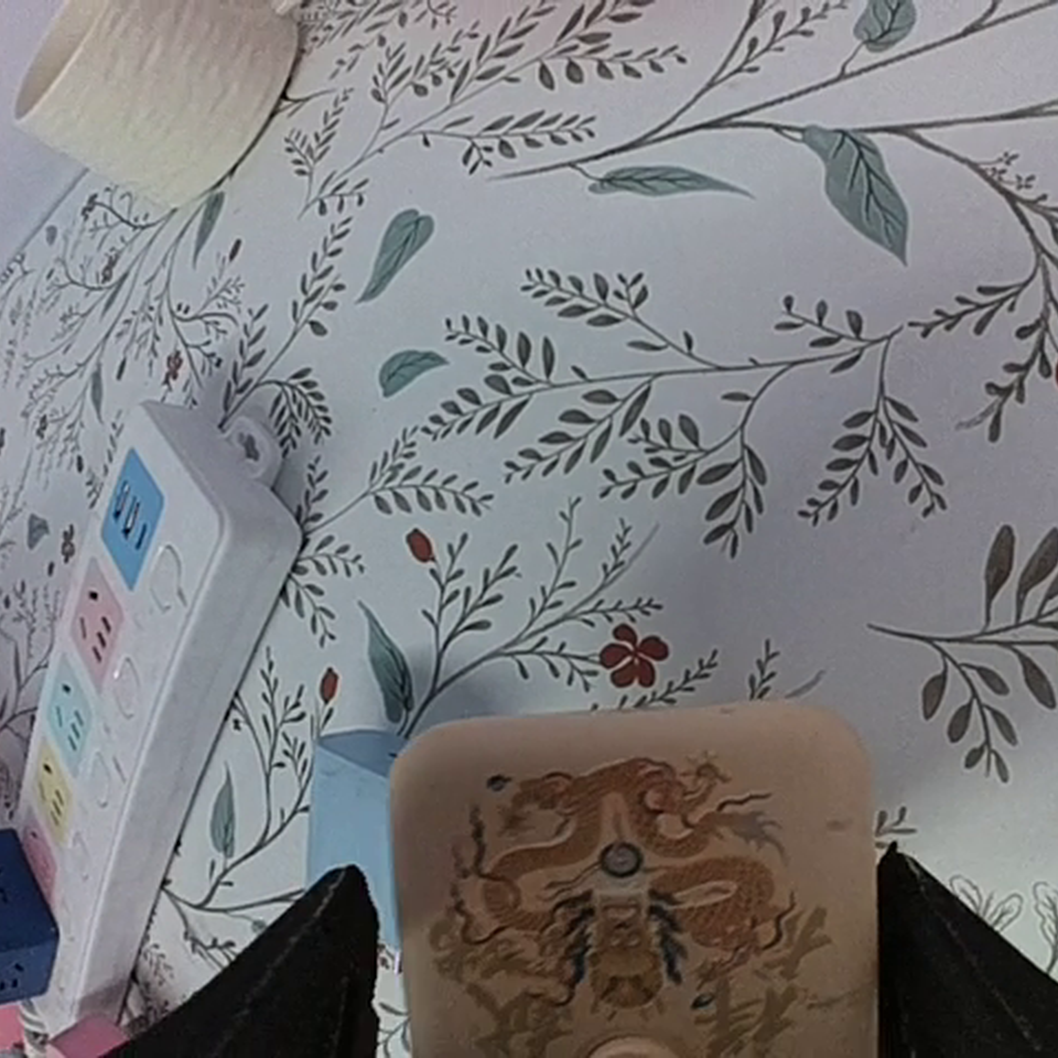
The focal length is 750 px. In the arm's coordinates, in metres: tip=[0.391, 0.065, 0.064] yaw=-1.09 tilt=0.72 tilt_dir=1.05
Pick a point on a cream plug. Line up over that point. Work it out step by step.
Cream plug: at (629, 871)
Spot straight below the gripper: (619, 907)
Error right in the picture ≈ 0.008 m
Error up in the picture ≈ 0.011 m
Picture right, in the arm's axes = (cos(yaw), sin(yaw)) = (cos(-1.09), sin(-1.09)) = (0.462, -0.887)
Picture up, in the arm's axes = (-sin(yaw), cos(yaw)) = (0.887, 0.462)
Move = error right × picture right + error up × picture up = 0.008 × (0.462, -0.887) + 0.011 × (0.887, 0.462) = (0.013, -0.002) m
Target = tip + move = (0.391, 0.065) + (0.013, -0.002) = (0.404, 0.063) m
Distance to move = √(0.013² + (-0.002)²) = 0.013 m
Lined up before moving (within 0.02 m)? 0.013 < 0.02, so yes
